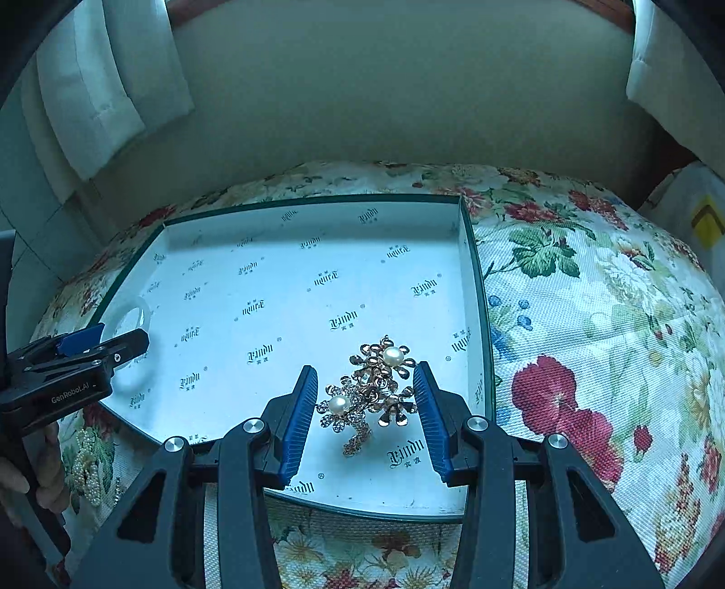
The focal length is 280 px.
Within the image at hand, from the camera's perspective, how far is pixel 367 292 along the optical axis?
0.196 metres

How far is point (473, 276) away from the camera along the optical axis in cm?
15.9

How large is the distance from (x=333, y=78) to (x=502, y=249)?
36.3cm

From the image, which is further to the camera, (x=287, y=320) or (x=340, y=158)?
(x=340, y=158)

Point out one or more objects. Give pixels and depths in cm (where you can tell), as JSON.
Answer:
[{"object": "pearl string", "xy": [91, 462]}, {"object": "floral tablecloth", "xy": [589, 317], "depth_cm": 15.8}]

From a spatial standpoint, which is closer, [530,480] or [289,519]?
[530,480]

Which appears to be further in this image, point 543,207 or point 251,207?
point 543,207

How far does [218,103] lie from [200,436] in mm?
498

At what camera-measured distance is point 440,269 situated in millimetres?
201

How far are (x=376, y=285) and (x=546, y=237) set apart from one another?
17.0 cm

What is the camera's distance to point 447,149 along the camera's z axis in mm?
407

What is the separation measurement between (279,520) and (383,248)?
0.205 meters

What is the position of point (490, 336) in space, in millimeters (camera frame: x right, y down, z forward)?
(59, 16, 123)

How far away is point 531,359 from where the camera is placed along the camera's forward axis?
14.8 centimetres

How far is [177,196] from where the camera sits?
45.6 cm

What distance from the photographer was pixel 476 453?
0.067 m

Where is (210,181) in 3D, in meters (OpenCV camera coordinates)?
(-0.304, -0.238, 0.444)

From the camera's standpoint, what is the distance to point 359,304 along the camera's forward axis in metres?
0.190
